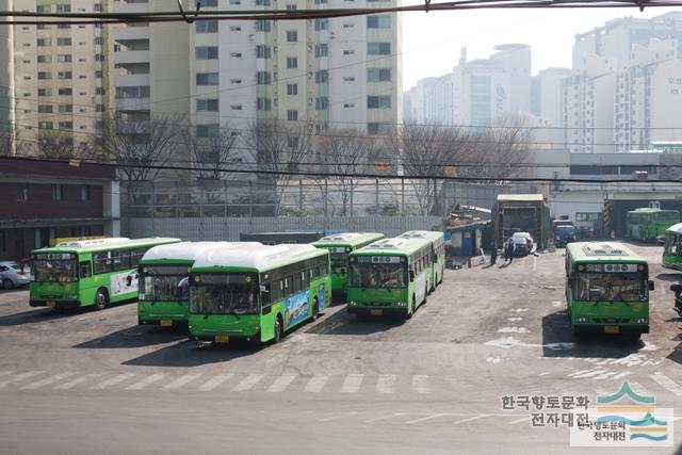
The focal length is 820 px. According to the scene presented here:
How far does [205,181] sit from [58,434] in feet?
170

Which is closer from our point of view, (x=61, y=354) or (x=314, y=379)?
(x=314, y=379)

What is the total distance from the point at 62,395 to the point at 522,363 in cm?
1176

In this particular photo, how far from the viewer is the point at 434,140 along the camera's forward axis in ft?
242

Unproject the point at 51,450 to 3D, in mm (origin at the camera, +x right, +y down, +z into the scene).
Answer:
(-4792, 3689, 13531)

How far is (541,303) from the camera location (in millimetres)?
34500

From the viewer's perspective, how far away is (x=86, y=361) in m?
23.0

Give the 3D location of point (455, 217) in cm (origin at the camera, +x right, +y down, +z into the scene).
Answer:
(833, -70, 5944)

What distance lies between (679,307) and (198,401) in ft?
65.3

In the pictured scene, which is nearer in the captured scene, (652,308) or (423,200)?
(652,308)

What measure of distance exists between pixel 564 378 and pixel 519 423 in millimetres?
5354

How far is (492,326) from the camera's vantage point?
1126 inches

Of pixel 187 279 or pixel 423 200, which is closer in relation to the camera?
pixel 187 279

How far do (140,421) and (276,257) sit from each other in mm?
10692

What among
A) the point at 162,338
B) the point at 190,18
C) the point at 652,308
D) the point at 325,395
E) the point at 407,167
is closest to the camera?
the point at 190,18

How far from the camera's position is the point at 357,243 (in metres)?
36.7

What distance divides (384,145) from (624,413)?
2566 inches

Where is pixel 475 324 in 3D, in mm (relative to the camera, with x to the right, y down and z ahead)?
(4808, 3459, 29141)

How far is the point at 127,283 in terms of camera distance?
36.3 m

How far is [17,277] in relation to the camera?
143 feet

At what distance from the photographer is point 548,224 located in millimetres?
64062

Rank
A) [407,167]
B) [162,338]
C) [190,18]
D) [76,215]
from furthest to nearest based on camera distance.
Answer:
[407,167] > [76,215] > [162,338] > [190,18]

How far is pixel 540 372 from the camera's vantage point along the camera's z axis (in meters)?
20.8
